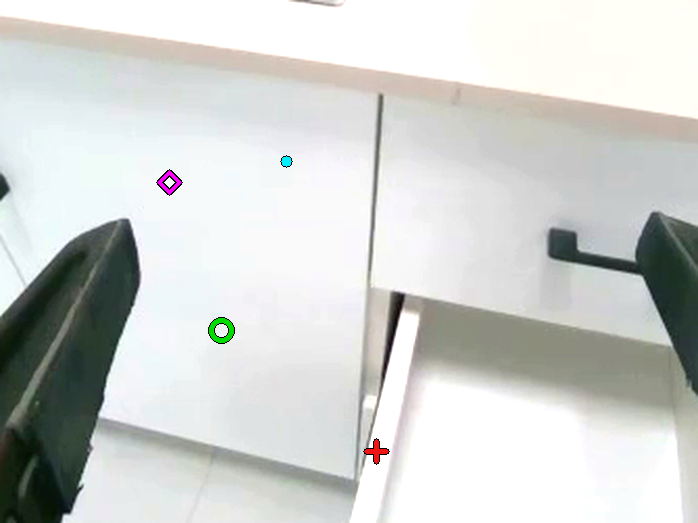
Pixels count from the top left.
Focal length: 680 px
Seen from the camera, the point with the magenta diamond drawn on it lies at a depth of 21.5 in.
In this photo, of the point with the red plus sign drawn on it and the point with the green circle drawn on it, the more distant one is the point with the green circle drawn on it.
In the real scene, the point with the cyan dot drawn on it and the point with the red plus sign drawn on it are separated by 9.2 in, point to point.
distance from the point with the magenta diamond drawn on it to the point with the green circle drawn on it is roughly 8.0 in
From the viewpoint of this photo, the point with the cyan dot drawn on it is 19.7 in away.
